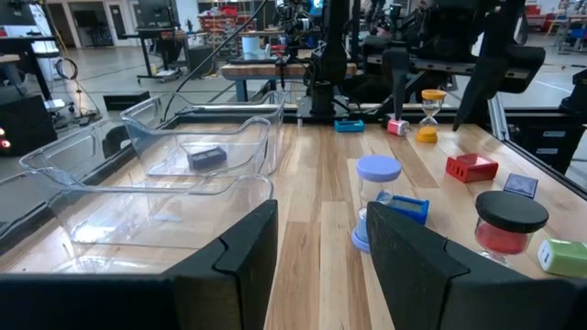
> Suppose the green charger at (561, 253) and the red charger at (471, 168) were aligned directly in front of the lens, one behind the other. Which would hide the other, the red charger at (471, 168) or the green charger at (561, 253)? Return JSON.
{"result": "the green charger"}
> Seen from the camera, would moving rightward make the gripper's sideways miss of the green charger at (561, 253) worse? Return JSON.
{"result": "no"}
> If objects were handed over in order from the top of the image to the bottom, which of the red charger at (471, 168) or the green charger at (561, 253) would be handed over last? Return JSON.
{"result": "the green charger"}
> Would the green charger at (561, 253) lead if the red charger at (471, 168) and the green charger at (561, 253) got reeled in toward the camera together? Return JSON.
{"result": "yes"}
